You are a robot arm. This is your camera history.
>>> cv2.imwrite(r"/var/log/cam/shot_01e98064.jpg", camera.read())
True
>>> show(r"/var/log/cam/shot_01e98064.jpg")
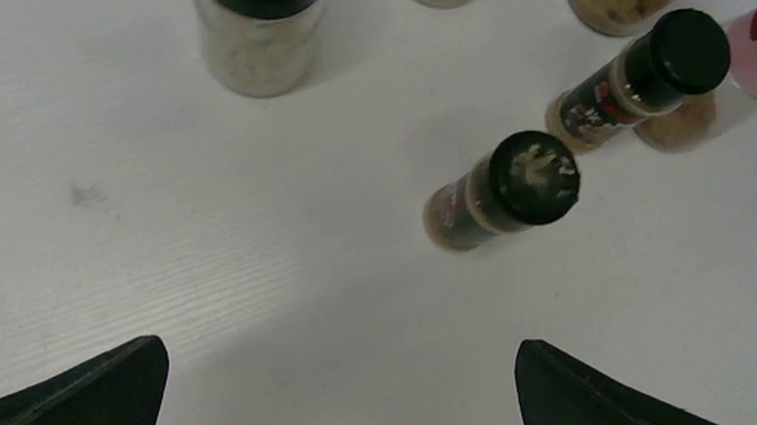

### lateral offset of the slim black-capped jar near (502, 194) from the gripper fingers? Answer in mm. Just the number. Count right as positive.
62

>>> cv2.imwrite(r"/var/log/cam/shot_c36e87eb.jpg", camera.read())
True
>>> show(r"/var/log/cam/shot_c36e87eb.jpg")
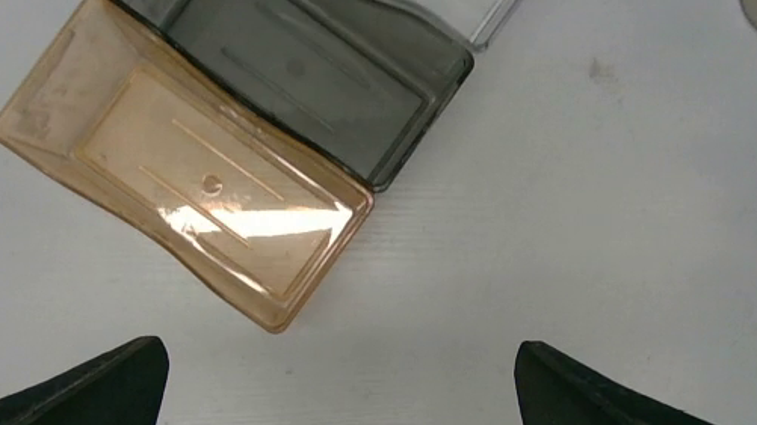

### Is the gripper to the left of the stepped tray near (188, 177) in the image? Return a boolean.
False

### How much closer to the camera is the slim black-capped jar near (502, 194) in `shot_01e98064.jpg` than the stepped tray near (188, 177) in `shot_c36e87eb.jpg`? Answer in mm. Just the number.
87

